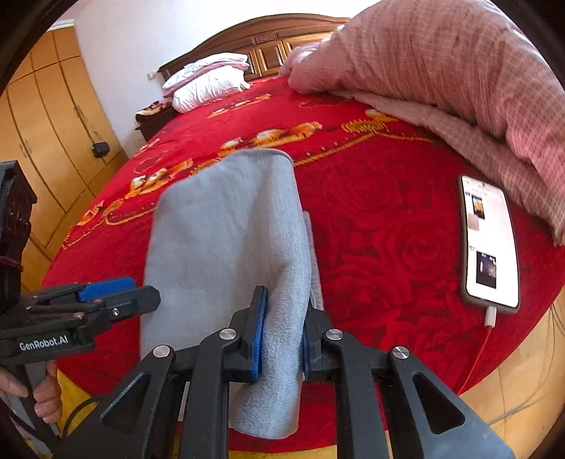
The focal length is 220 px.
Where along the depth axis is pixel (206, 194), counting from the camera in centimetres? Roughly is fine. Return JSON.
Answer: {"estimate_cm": 18}
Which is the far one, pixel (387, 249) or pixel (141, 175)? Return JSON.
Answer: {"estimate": "pixel (141, 175)"}
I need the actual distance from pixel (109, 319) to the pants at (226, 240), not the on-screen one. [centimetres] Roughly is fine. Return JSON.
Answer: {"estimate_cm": 10}
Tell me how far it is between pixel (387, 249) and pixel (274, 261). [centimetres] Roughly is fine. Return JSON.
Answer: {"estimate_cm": 11}
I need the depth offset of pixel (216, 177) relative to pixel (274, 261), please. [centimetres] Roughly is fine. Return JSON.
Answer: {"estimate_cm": 7}
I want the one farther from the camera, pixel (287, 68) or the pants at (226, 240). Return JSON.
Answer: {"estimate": "pixel (287, 68)"}
